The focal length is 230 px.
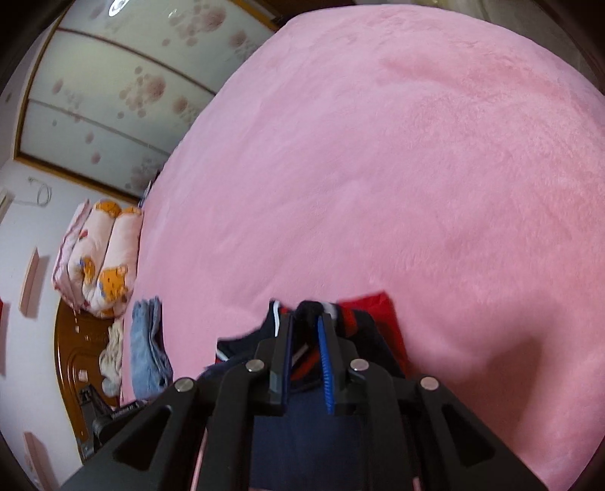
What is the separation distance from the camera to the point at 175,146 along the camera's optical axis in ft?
5.285

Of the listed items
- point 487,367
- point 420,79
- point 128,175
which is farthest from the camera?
point 128,175

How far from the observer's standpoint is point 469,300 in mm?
134

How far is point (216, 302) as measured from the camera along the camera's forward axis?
0.349 metres

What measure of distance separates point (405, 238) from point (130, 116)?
2.049 m

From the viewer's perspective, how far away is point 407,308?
166 millimetres

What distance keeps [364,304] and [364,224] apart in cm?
7.6

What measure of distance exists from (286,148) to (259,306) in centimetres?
23.5

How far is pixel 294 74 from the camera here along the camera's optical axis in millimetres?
402

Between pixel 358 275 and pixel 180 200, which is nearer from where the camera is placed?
pixel 358 275

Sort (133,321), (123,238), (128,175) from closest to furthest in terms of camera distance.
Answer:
(133,321)
(123,238)
(128,175)

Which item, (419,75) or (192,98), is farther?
(192,98)

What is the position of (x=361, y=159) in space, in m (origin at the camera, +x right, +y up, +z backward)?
(0.063, 0.109, -0.231)

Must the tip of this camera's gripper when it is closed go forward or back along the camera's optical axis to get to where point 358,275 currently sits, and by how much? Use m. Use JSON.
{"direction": "forward", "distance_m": 0.074}

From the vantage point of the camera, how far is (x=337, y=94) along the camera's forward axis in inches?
11.24

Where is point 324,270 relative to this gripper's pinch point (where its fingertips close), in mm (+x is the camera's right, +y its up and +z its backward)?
(20, 25, -100)

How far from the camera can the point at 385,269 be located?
0.187 meters

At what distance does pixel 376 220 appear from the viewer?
0.668 feet

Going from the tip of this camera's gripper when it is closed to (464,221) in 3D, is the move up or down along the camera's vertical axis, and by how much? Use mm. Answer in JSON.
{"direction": "up", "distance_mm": 66}

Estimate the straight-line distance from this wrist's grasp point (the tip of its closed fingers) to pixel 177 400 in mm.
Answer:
85

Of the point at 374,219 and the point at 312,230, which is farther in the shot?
the point at 312,230

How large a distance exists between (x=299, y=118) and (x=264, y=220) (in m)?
0.183

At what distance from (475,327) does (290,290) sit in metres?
0.186

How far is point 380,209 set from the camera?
0.203 meters

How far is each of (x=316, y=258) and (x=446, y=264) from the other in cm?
13.0

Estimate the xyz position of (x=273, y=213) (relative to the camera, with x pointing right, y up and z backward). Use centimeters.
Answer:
(-4.1, 6.1, -30.7)

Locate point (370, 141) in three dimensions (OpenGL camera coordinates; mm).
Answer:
(74, 131, -227)
